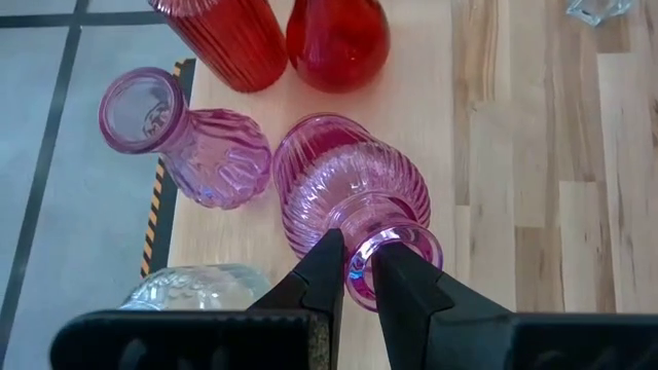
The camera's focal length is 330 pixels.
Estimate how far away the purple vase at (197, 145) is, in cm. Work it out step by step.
True size ≈ 9.3 cm
Edges: (105, 93), (265, 183)
Apparent size = √((265 − 105)² + (183 − 93)²) = 184 px
Depth = focal length × true size ÷ apparent size = 330 × 9.3 ÷ 184 = 16.7 cm
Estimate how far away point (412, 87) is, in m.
0.232
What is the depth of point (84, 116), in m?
1.495
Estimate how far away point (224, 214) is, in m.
0.234
